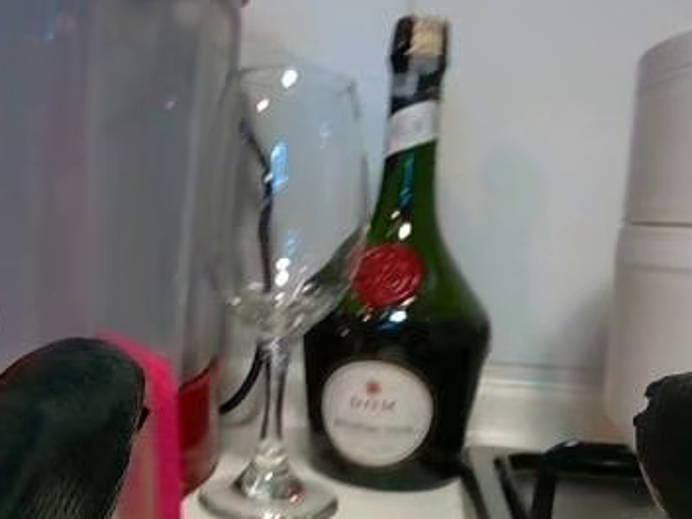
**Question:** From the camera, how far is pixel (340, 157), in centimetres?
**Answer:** 37.6 centimetres.

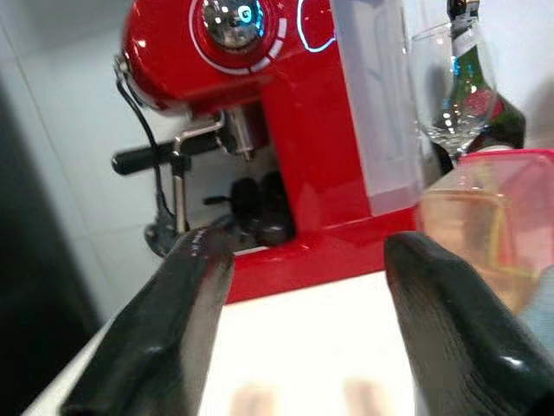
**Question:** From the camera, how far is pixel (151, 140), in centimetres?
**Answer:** 38.6 centimetres.

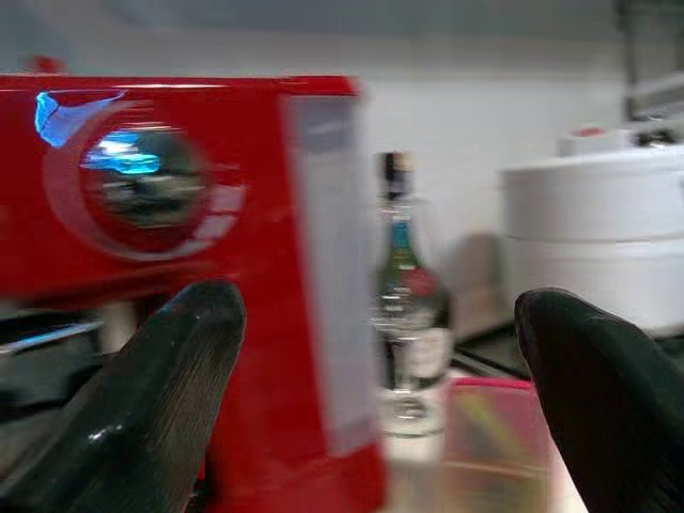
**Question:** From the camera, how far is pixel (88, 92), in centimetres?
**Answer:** 17.7 centimetres.

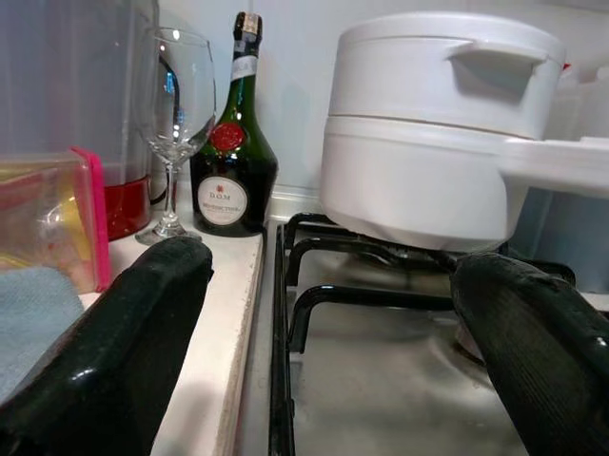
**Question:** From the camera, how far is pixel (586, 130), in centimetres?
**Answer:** 39.5 centimetres.

